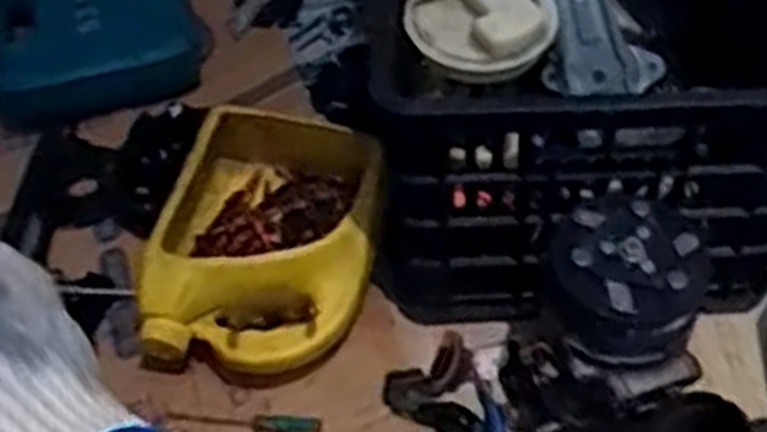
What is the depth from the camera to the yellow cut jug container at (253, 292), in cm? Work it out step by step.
Edge pixels: (260, 110), (260, 378)
Actual span parallel to the image plane: about 22.8 cm
Span in the image = 378 - 110 = 268 px
Focal length: about 1090 px
Depth = focal length * actual span / span in the image = 1090 * 22.8 / 268 = 92.7 cm
